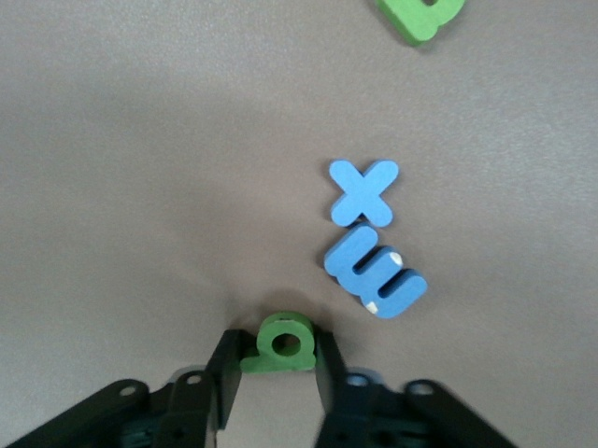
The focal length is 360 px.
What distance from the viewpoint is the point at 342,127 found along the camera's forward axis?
0.133 metres

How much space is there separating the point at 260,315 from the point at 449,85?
114 millimetres

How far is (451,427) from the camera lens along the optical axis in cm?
9.4

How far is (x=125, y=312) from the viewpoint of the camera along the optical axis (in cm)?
15.5

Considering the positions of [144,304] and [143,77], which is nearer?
[143,77]

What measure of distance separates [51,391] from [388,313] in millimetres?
159

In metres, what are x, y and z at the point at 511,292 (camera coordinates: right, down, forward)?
(0.084, 0.026, 0.144)

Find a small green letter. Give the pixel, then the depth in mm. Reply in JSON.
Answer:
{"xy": [284, 342], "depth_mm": 155}

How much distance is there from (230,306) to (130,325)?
1.80 inches

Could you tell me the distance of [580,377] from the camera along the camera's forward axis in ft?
0.496

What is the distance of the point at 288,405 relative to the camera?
162 millimetres

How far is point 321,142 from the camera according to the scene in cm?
13.4

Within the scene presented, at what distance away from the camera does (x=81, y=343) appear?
6.30 inches

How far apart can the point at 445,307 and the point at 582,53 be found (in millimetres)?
102

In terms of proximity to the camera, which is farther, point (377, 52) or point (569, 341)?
point (569, 341)

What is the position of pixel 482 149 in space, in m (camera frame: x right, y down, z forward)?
(0.066, -0.029, 0.132)

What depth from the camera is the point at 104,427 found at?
0.096 meters
